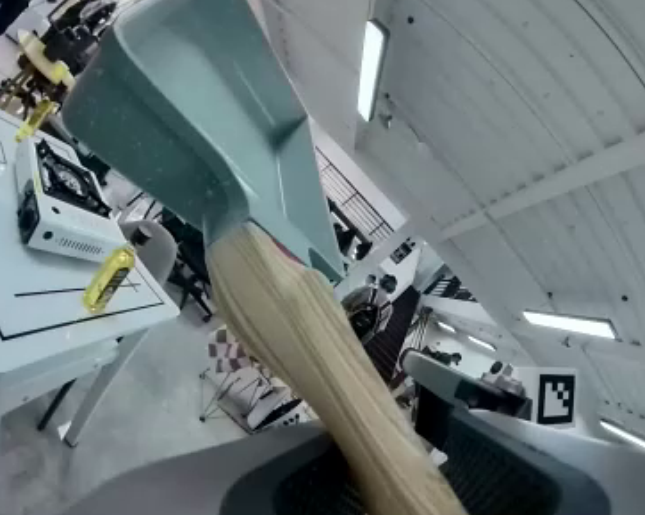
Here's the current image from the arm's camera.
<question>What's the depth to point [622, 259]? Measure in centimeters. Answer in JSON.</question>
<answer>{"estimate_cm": 125.3}</answer>
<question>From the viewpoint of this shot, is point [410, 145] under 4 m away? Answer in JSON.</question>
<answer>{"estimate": true}</answer>
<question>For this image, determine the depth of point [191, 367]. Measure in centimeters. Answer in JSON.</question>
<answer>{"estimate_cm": 194.3}</answer>
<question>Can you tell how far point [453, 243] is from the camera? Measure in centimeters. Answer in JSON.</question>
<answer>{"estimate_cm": 386.7}</answer>
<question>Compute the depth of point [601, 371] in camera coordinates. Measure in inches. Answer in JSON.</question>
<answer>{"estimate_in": 86.1}</answer>
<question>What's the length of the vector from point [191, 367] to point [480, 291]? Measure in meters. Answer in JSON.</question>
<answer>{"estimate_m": 4.001}</answer>
